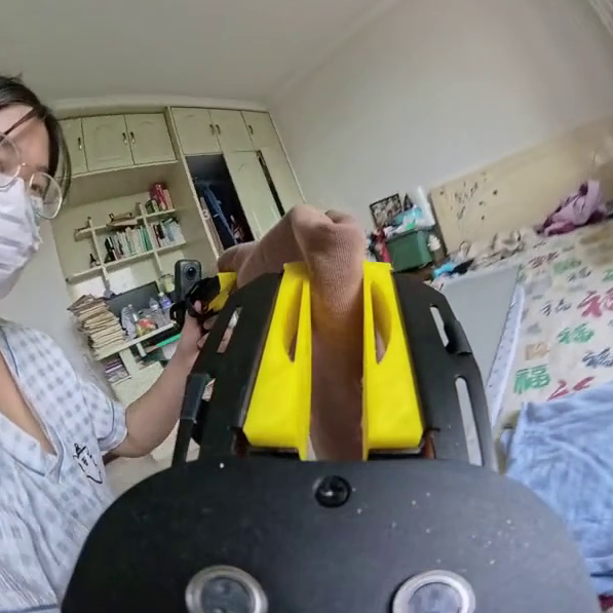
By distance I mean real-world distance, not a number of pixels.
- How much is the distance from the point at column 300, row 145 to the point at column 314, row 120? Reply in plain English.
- The actual distance between the point at column 300, row 145 and the point at column 314, row 120 is close to 0.31 meters.
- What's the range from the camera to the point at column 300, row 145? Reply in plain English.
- The point at column 300, row 145 appears at a camera distance of 2.74 meters.
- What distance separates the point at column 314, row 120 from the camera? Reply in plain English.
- The point at column 314, row 120 appears at a camera distance of 2.52 meters.
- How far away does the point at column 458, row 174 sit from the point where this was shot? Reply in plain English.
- The range from the camera to the point at column 458, row 174 is 1.81 meters.
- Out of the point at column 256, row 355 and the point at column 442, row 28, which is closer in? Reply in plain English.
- Of the point at column 442, row 28 and the point at column 256, row 355, the one nearer the lens is the point at column 256, row 355.
